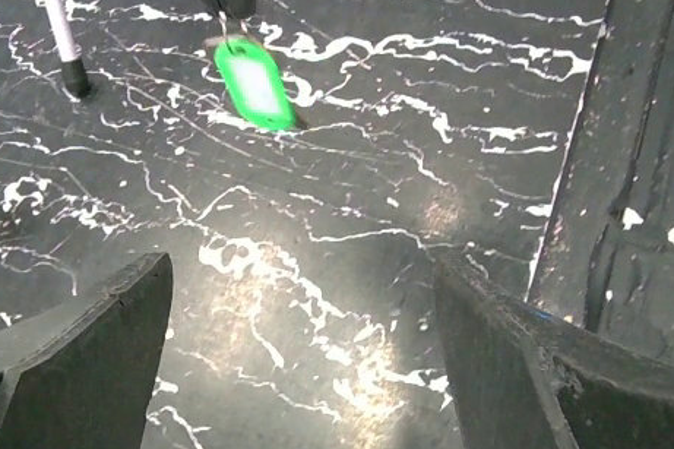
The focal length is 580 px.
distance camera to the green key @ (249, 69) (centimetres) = 18.9
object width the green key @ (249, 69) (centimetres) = 1.8
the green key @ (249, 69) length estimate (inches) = 1.3
